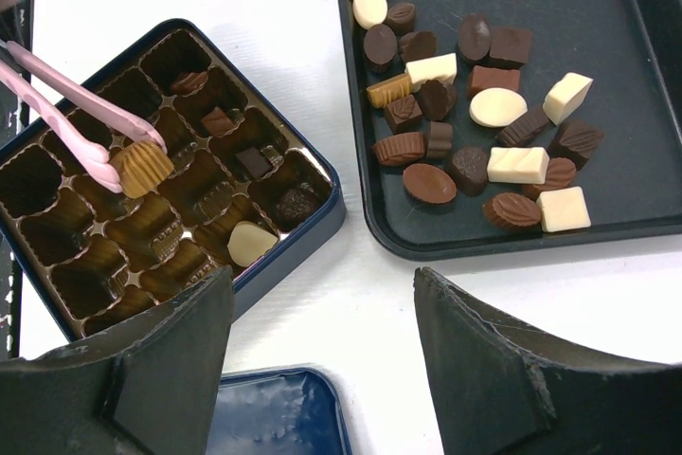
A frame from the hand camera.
With columns numbered from the left edge, is the column shift that would bring the black tray at (654,180) to the centre negative or positive?
Answer: Negative
Does a leftward nudge carry the black tray at (654,180) away from the centre or toward the centre of the image?
Answer: Toward the centre
